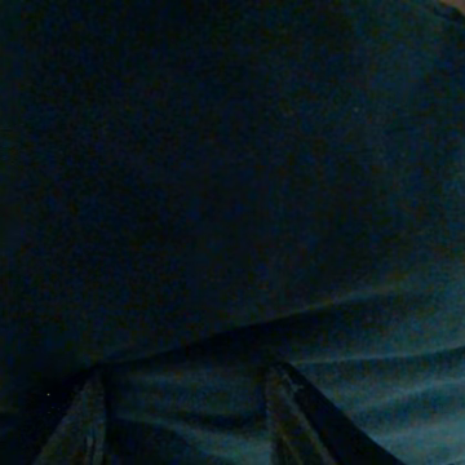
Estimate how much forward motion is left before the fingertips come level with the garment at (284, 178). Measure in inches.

Roughly 1.4 in ahead of the tips.

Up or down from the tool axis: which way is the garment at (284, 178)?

You'd move up.

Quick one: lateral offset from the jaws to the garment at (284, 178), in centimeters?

Close to 2.7 cm right.

